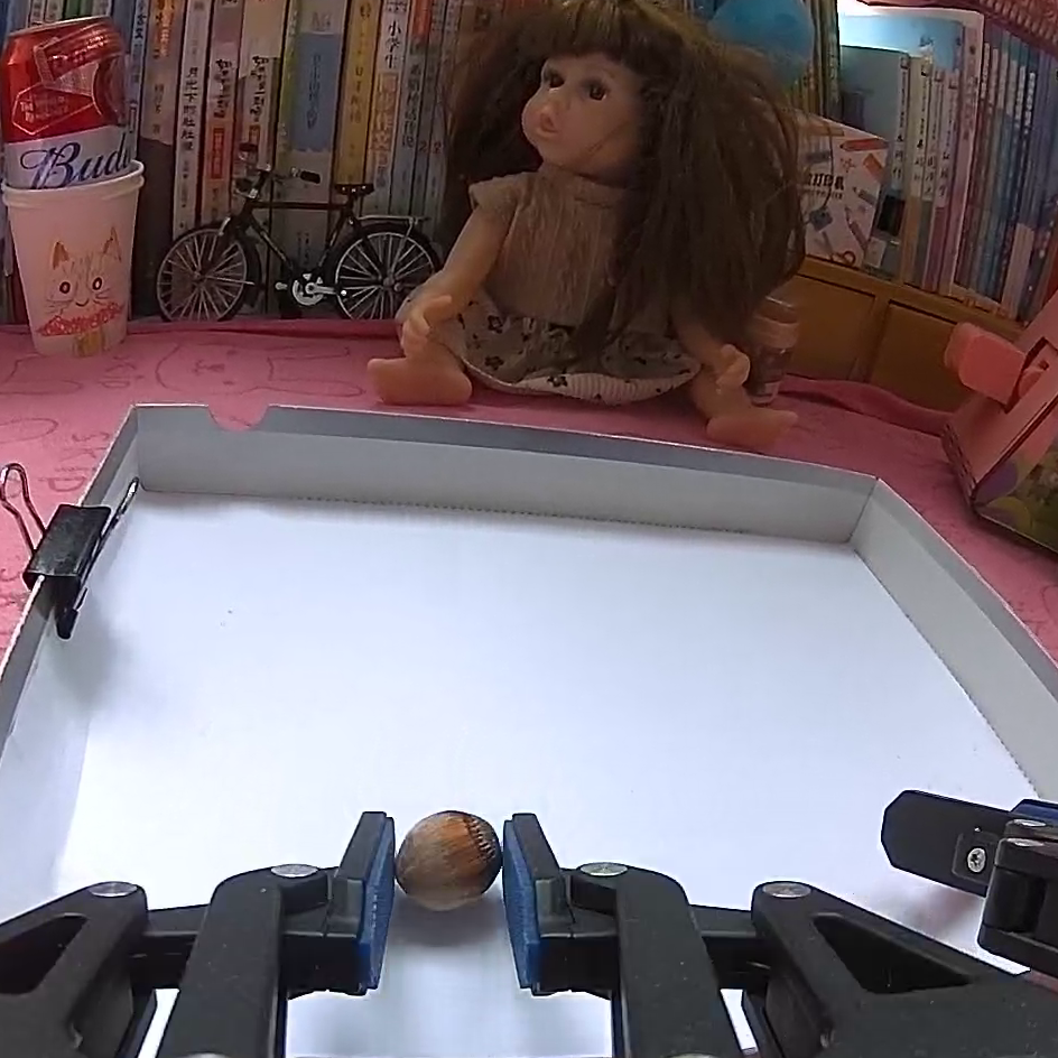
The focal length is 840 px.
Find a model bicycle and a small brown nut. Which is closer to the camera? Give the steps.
Model bicycle: pixel (376, 256), depth ≈ 45.4 cm
Small brown nut: pixel (449, 857), depth ≈ 15.2 cm
Compare the depths: 15.2 < 45.4
Closer: small brown nut
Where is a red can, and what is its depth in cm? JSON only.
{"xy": [64, 79], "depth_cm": 29.8}
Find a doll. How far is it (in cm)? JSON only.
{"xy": [618, 211], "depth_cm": 36.9}
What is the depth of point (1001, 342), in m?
0.379
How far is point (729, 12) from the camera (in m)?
0.394
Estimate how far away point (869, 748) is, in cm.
23.1
